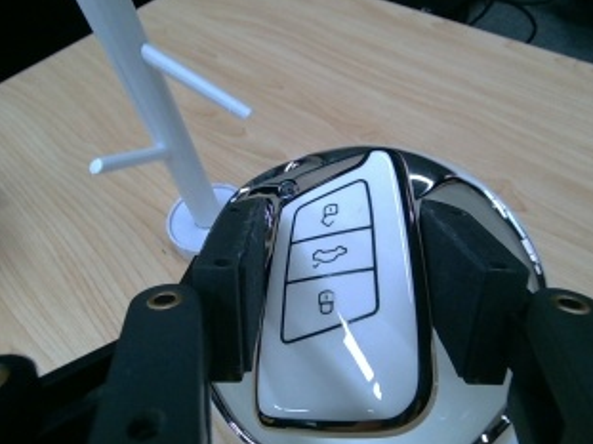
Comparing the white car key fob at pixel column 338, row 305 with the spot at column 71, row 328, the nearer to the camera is the white car key fob at pixel column 338, row 305.
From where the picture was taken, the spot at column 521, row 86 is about 33.0 centimeters away.
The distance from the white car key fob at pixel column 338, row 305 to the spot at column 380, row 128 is 25.9 centimeters.
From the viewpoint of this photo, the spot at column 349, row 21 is 42.3 centimeters away.
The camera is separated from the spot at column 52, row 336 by 26.2 centimeters.
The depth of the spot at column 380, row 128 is 32.6 centimeters.
